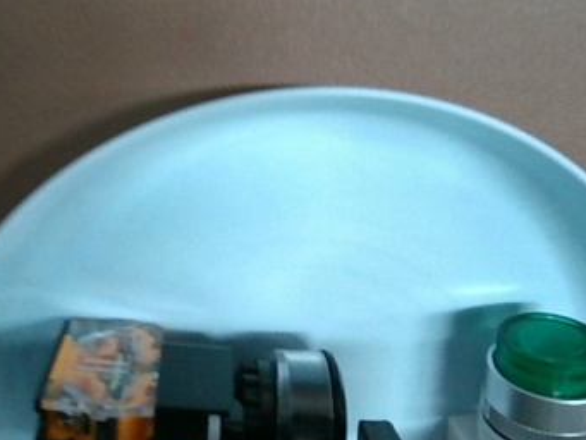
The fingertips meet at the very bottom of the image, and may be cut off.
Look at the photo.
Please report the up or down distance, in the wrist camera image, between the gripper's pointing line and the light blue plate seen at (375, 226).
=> Target offset 5.3 cm up.
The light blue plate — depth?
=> It's 15.8 cm away.
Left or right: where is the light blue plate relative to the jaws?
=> From what I can see, right.
